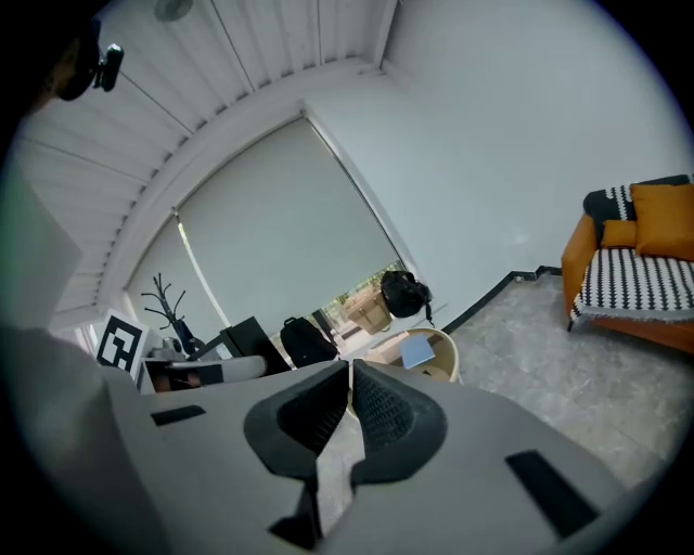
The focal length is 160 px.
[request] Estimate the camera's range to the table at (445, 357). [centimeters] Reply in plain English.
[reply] The table at (445, 357) has a depth from the camera of 64.5 centimeters.
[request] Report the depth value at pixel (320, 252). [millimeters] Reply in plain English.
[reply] The distance between the lens and pixel (320, 252) is 1458 millimeters.
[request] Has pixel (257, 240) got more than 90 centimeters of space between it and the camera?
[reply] Yes.
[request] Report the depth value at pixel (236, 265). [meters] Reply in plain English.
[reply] Pixel (236, 265) appears at a camera distance of 1.424 meters.
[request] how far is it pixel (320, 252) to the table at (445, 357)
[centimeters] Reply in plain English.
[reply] Pixel (320, 252) and the table at (445, 357) are 123.1 centimeters apart.
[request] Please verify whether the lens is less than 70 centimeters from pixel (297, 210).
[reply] No.
